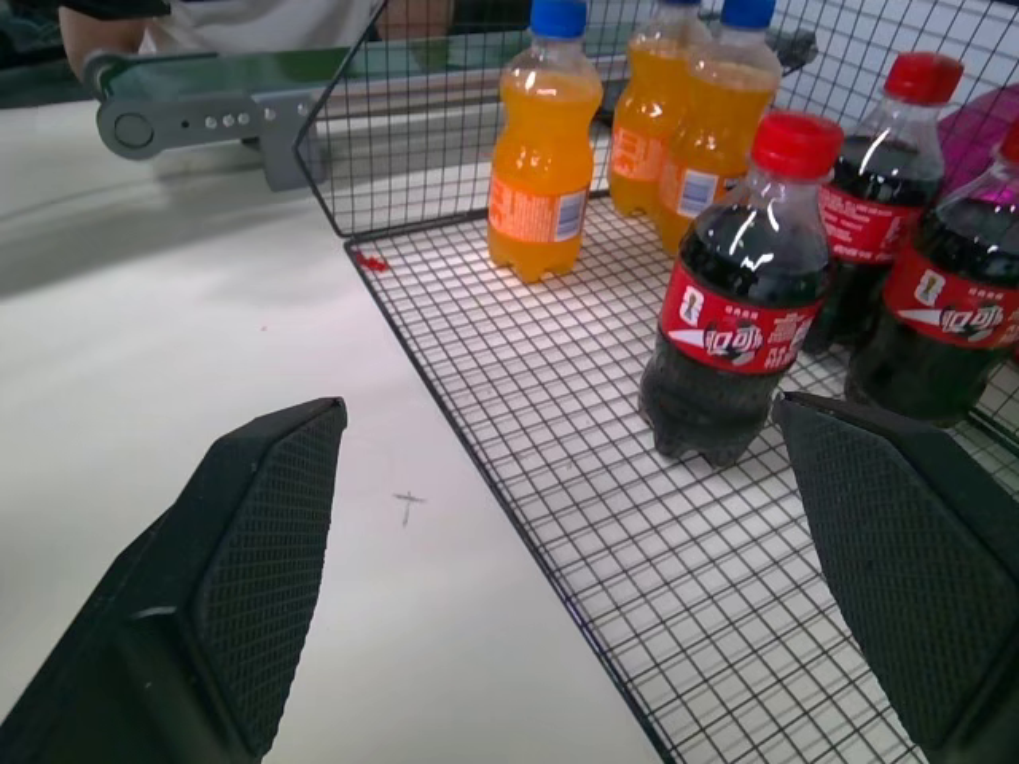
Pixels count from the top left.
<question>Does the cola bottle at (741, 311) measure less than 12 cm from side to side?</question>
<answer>Yes</answer>
